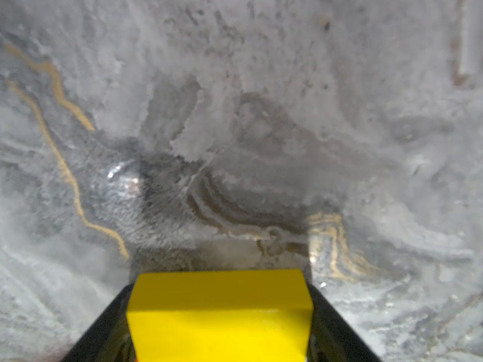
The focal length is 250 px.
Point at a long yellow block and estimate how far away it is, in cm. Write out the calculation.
Location: (220, 320)
Endpoints: (128, 322), (311, 317)
Apparent size = √((311 − 128)² + (322 − 317)²) = 183 px
Actual size ≈ 5.9 cm
Distance from the camera = focal length × actual size / apparent size = 250 × 5.9 / 183 = 8.1 cm
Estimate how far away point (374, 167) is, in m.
0.07
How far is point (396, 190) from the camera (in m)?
0.08
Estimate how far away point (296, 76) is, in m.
0.07
